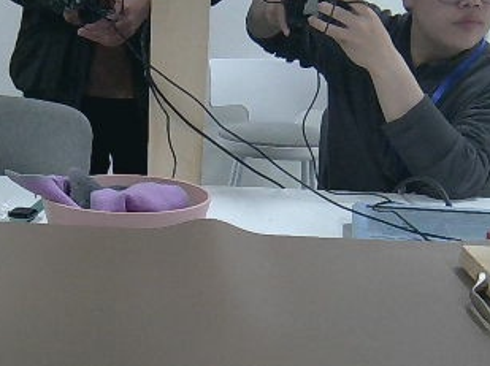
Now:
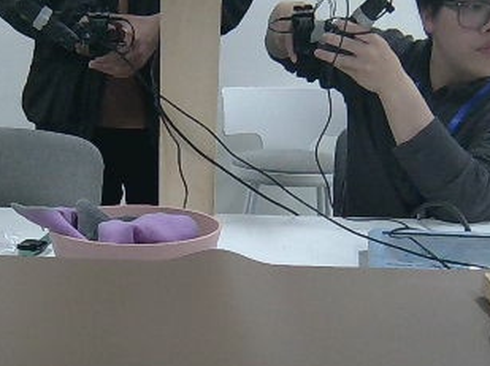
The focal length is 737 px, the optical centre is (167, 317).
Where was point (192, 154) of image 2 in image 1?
[181, 125]
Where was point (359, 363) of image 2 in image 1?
[343, 327]
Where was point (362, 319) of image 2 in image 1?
[346, 287]
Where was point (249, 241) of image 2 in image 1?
[237, 212]
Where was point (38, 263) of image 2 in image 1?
[34, 229]
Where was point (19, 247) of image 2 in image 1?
[10, 215]
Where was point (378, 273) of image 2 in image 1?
[362, 244]
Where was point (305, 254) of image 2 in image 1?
[290, 226]
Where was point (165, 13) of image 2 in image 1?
out of view
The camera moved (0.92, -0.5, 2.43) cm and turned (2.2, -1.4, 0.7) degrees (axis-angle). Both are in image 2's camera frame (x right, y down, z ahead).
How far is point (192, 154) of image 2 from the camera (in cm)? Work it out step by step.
In image 1: (181, 125)
Lens distortion: small
With the camera's turn undone = (181, 125) rotated by (-2.2, 1.4, -0.7) degrees = (197, 155)
Disparity in x = 197 − 192 = 5 px, too small to triangulate
Depth ≈ 121.1 cm
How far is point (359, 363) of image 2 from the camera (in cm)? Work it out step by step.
In image 1: (343, 327)
Lens distortion: small
With the camera's turn undone = (343, 327) rotated by (-2.2, 1.4, -0.7) degrees = (363, 353)
Disparity in y = 353 − 363 = -10 px
Pixels from centre = 353 − 317 = 36 px
Depth = (focal length × move down − pixels from centre × move ahead) / disparity = (737 × (-0.5) − 36 × 2.43) / (-10) = (-368.5 − 87.48) / (-10) = -455.98 / (-10) = 45.6 cm
